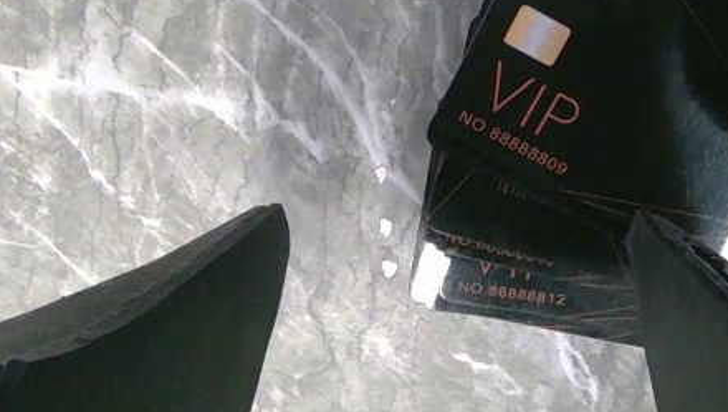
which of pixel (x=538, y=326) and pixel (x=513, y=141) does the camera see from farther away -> pixel (x=538, y=326)
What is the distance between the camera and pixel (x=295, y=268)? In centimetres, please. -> 18.2
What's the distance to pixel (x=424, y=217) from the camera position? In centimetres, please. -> 16.1
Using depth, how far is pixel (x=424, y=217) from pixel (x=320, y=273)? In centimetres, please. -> 3.4
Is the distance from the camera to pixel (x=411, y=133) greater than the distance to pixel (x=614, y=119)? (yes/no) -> yes
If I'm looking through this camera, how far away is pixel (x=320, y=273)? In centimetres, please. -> 18.1
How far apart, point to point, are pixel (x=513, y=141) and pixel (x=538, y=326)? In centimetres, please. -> 5.1
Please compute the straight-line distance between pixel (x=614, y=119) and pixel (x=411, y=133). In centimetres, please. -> 4.6
